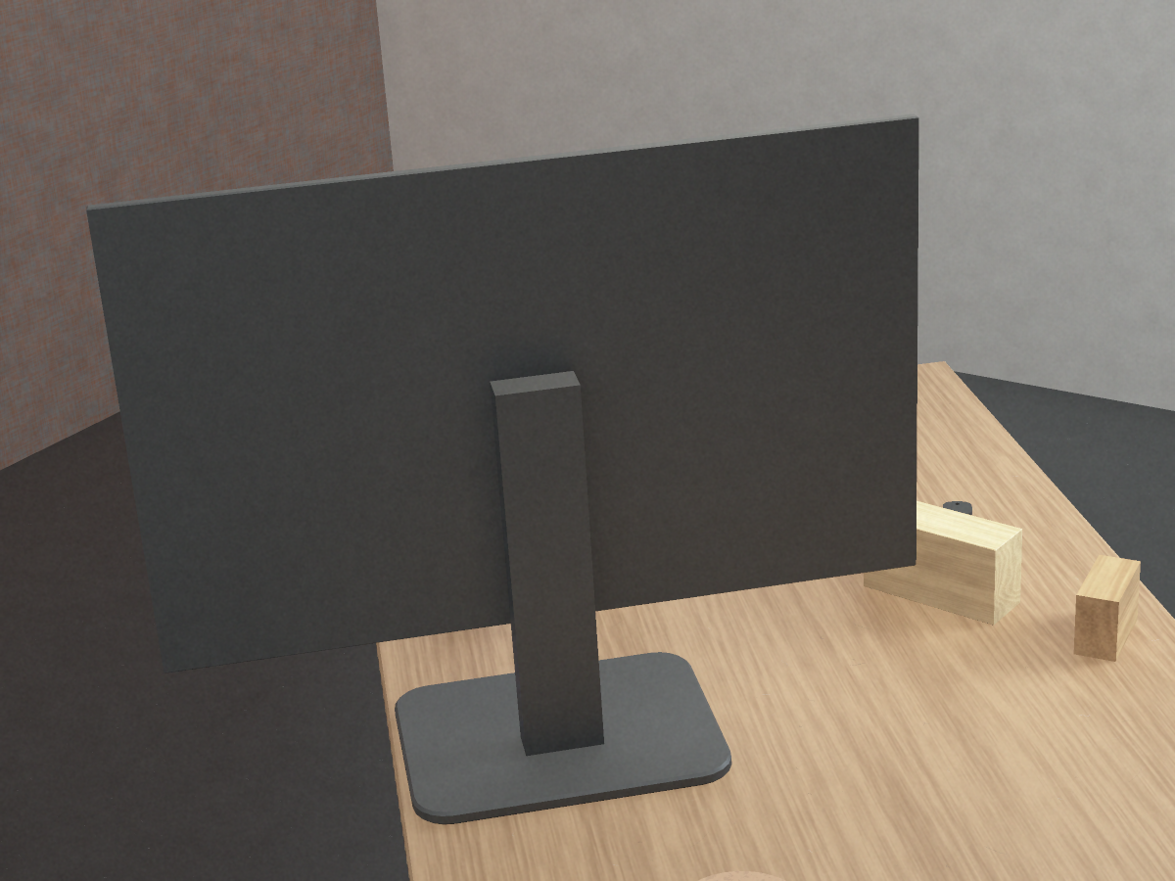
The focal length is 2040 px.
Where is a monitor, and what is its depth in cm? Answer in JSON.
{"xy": [521, 425], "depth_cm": 130.7}
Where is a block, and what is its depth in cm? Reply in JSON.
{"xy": [1106, 608], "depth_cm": 147.7}
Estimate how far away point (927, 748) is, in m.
1.403
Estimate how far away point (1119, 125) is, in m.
3.886
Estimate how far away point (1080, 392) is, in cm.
414.5
